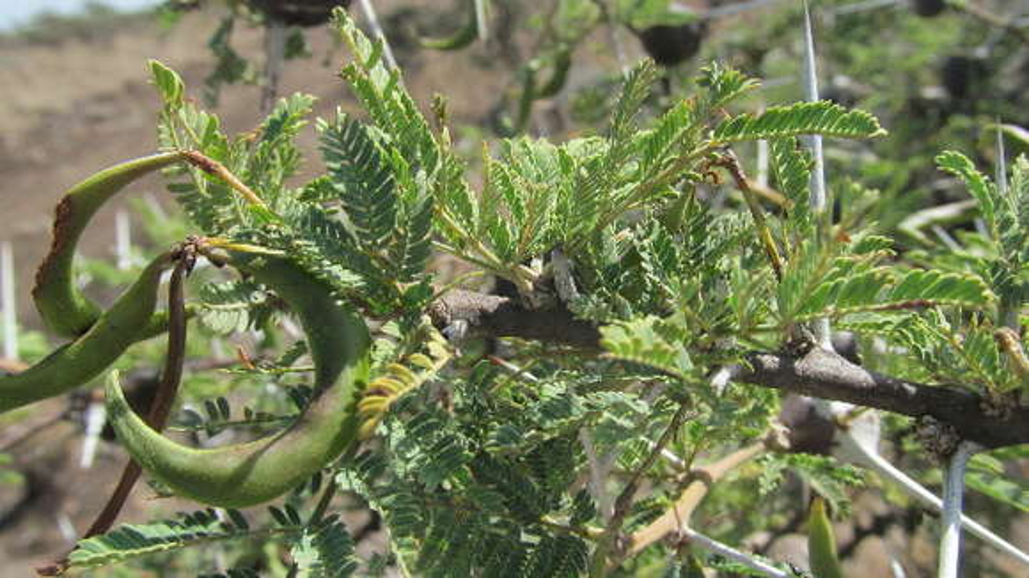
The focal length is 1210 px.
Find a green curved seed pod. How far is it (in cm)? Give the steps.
Location: (291, 442)
Edge pixels: (178, 493), (361, 318)
Span in pixels = √((361 − 178)² + (493 − 318)²) = 253 px
Real span ≈ 3.6 cm
Distance = focal length × real span / span in pixels = 1210 × 3.6 / 253 = 17.2 cm
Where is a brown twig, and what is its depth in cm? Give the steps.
Location: (162, 392)
Edge pixels: (105, 531), (194, 257)
Span in pixels = √((194 − 105)² + (531 − 257)²) = 288 px
Real span ≈ 4.4 cm
Distance = focal length × real span / span in pixels = 1210 × 4.4 / 288 = 18.5 cm
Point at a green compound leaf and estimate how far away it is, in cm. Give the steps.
Location: (160, 538)
Edge pixels: (70, 554), (295, 529)
Span in pixels = √((295 − 70)² + (554 − 529)²) = 226 px
Real span ≈ 3.7 cm
Distance = focal length × real span / span in pixels = 1210 × 3.7 / 226 = 19.8 cm
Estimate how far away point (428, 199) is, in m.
0.184
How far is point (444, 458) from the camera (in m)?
0.189
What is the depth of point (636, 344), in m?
0.162
